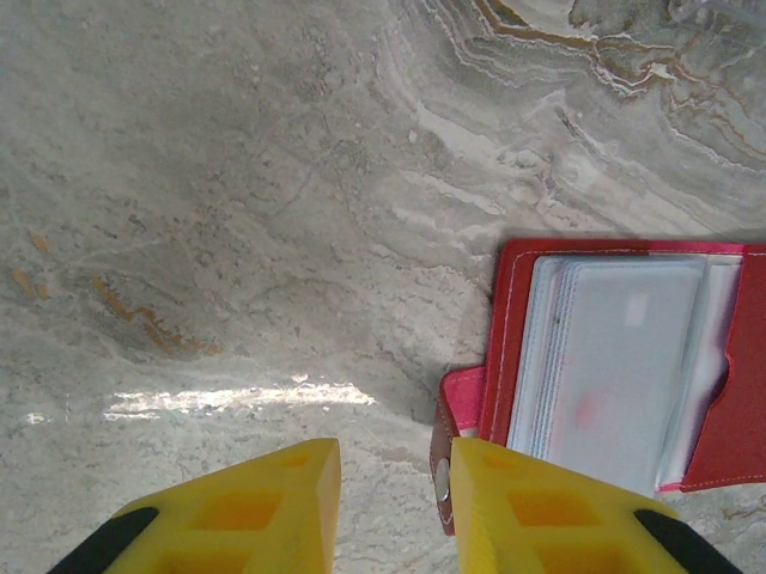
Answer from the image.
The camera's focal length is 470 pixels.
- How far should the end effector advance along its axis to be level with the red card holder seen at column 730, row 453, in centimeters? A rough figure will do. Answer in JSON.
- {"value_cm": 8}
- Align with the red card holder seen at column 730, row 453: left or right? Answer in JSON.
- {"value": "right"}
